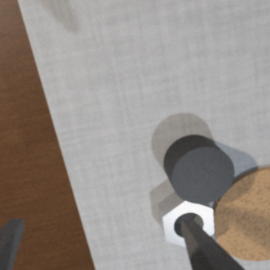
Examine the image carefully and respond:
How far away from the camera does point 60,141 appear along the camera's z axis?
227 mm

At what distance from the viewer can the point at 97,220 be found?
0.252 metres

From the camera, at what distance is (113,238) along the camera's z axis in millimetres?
259

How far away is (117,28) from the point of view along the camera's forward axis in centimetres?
20.6

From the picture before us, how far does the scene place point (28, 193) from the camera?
4.065 feet

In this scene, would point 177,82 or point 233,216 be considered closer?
point 177,82

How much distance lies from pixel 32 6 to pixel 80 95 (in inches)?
2.63

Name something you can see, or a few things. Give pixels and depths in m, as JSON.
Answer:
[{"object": "cap", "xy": [198, 169], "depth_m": 0.217}, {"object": "nut", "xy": [178, 207], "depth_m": 0.233}, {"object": "coaster", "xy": [265, 214], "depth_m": 0.265}]

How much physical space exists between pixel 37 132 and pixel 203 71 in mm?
1035

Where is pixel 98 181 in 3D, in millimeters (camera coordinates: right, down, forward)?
(-30, 37, 241)

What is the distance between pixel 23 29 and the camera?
103.9 centimetres

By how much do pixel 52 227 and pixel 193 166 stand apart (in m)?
1.225

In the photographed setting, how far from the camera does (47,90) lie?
0.699ft

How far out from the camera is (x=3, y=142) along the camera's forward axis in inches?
45.58

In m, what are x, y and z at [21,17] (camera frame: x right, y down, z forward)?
(-0.397, -0.409, 1.027)

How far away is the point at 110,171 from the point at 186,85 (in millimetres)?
88
